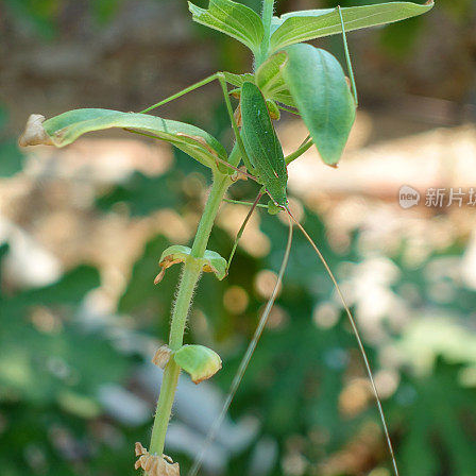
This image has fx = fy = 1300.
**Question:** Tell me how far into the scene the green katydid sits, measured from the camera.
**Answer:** Approx. 12 inches.

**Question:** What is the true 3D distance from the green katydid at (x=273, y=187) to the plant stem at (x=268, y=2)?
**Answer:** Approx. 2 inches.

